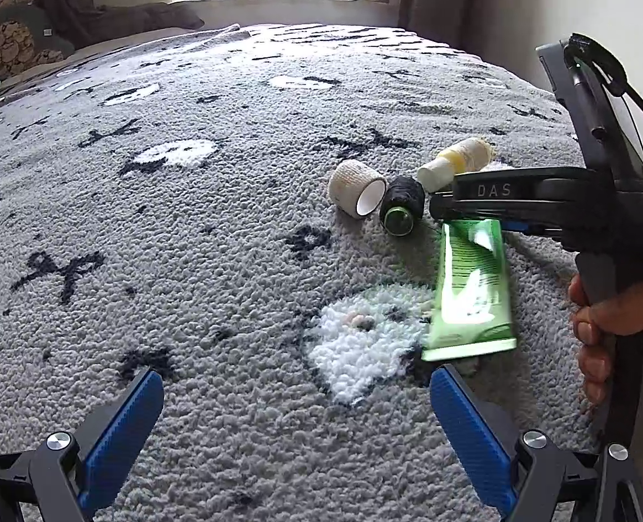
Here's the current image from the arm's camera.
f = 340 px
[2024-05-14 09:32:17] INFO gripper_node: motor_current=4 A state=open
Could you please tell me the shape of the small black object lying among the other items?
Roughly cylindrical
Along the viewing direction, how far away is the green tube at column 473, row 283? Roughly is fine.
Roughly 16 cm
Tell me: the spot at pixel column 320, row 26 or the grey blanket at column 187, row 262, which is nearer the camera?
The grey blanket at column 187, row 262
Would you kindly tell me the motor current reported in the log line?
4 A
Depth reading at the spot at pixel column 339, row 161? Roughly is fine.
Roughly 27 cm
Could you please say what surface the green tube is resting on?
A grey fluffy blanket
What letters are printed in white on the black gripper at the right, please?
DAS
